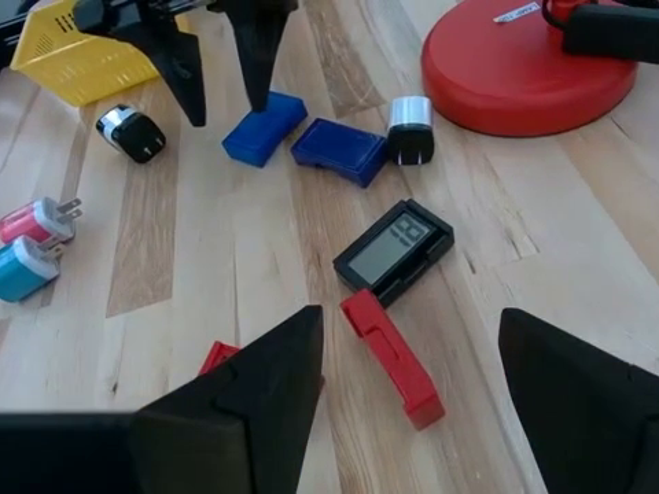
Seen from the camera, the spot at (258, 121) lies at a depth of 34.2 centimetres.
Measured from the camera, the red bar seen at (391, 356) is 19.2 centimetres away.
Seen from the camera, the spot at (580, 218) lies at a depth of 23.8 centimetres.
